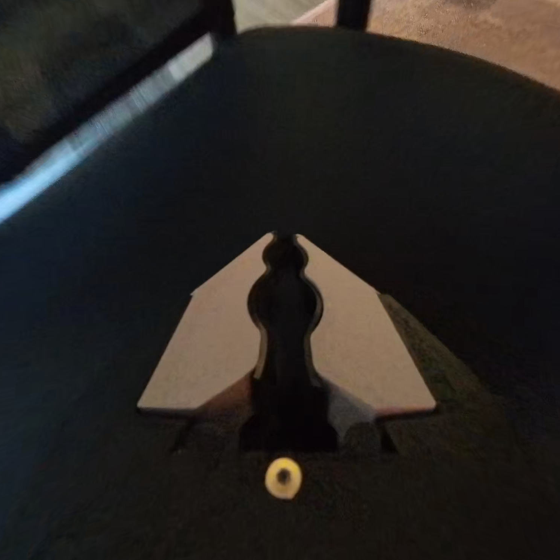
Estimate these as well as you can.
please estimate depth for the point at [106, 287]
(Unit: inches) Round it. 9 inches
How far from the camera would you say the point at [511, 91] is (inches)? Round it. 7 inches
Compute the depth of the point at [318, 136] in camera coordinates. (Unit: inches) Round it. 9 inches
